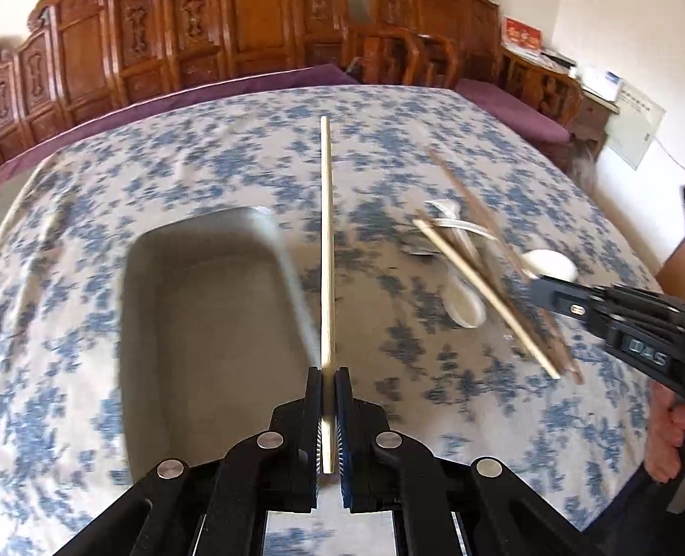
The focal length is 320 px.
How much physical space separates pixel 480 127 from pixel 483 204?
11.22 inches

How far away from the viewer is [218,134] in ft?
1.436

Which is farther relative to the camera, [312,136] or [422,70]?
[422,70]

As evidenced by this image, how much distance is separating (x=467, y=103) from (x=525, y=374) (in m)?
0.655

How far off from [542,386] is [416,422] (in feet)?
0.387

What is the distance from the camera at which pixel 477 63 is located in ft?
3.988

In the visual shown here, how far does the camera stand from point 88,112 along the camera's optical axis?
0.841m

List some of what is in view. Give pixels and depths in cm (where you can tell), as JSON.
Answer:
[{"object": "grey metal tray", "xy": [204, 317], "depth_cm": 23.7}, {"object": "pale wooden chopstick", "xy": [326, 234]}]

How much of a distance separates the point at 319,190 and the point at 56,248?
13.09 inches

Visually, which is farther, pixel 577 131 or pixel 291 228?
pixel 577 131

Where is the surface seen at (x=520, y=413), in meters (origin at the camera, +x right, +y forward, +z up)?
(0.138, 0.203, -0.101)

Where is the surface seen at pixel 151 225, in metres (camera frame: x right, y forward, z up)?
(-0.206, 0.302, 0.060)

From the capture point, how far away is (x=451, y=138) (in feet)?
1.582

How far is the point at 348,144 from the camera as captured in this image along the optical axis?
42.9 centimetres

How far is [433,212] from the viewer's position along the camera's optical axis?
0.343 m

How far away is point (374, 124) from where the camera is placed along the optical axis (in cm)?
48.4

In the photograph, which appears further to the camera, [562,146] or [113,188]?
[562,146]

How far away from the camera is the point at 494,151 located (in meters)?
0.474
